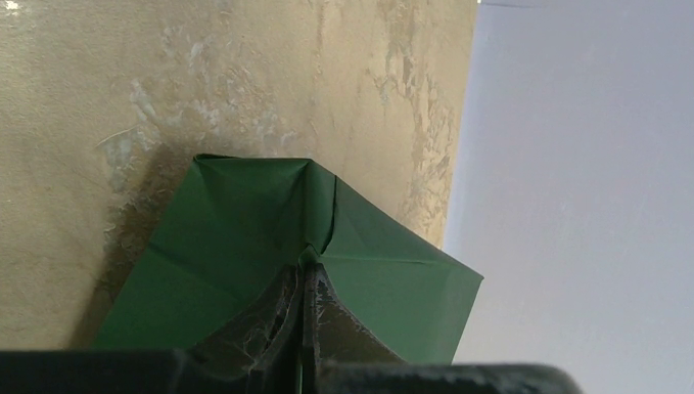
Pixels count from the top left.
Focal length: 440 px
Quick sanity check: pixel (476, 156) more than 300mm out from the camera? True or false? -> true
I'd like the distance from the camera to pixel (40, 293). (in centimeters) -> approximately 15.6cm
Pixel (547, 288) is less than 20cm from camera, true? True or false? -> false
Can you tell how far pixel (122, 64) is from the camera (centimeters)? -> approximately 15.7cm
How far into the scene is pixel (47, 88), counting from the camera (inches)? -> approximately 5.5in
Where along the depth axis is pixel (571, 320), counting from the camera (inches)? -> approximately 17.5in
